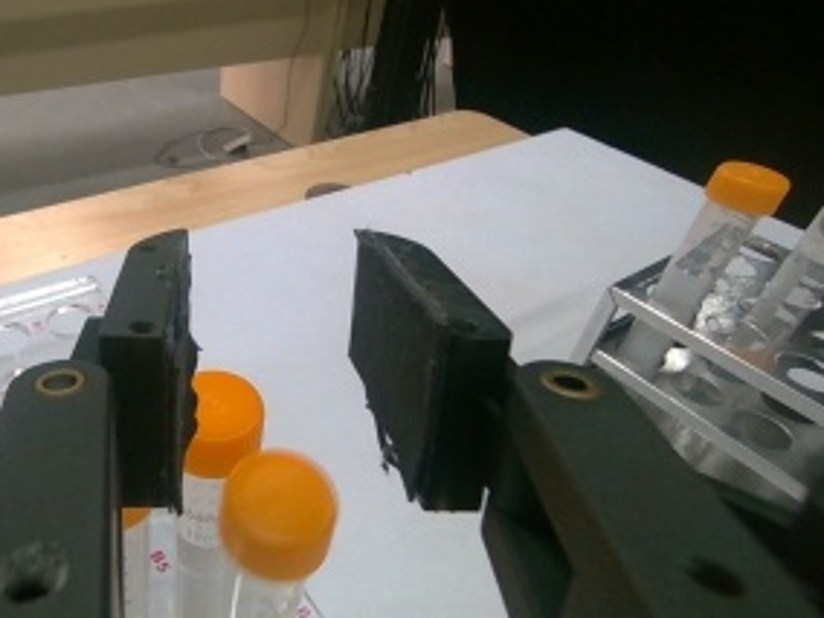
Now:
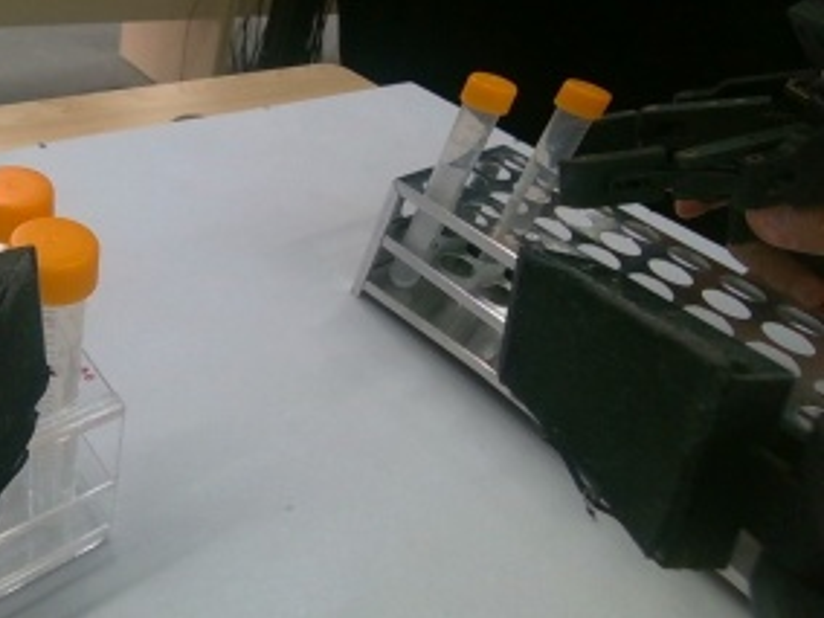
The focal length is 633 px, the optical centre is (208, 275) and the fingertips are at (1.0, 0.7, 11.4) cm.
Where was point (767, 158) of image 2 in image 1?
out of view
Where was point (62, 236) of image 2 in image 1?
[288, 502]
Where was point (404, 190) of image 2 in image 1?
[621, 298]
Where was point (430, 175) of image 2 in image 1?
[658, 279]
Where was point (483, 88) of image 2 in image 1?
[740, 184]
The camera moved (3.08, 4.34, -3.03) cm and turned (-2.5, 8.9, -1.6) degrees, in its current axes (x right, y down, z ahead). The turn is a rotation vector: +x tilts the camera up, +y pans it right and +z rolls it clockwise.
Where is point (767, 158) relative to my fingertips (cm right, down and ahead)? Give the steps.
Same point in image 1: out of view, so can't triangulate
Depth ≈ 24.8 cm
Right of the camera ≈ 22.2 cm
Down from the camera ≈ -4.7 cm
From the fingertips = (right, down, depth) - fingertips = (22.2, -4.7, 24.8) - (1.0, 0.7, 11.4) = (21.2, -5.4, 13.4) cm
Is that point where the fingertips would close? no
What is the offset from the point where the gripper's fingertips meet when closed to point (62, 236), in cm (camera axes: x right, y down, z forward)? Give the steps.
Same point in image 1: (288, 502)
Lens distortion: small
With the camera's turn undone = (288, 502) rotated by (2.5, -8.9, 1.6) degrees = (183, 471)
Parallax in y = 471 - 236 = 235 px
Pixels from centre = 471 - 275 = 196 px
Depth = (focal length · move down - pixels from centre · move ahead) / parallax = (633 · 4.34 - 196 · (-3.03)) / 235 = (2747.22 - (-593.88)) / 235 = 3341.1 / 235 = 14.2 cm
Right of the camera = (x - centre x) · depth / focal length = (62 - 208) · 14.2 / 633 = -3.3 cm
Down from the camera = (y - centre y) · depth / focal length = (236 - 275) · 14.2 / 633 = -0.9 cm
From the fingertips = (right, down, depth) - fingertips = (-3.3, -0.9, 14.2) - (1.0, 0.7, 11.4) = (-4.3, -1.6, 2.8) cm
Is that point where the fingertips would close? no
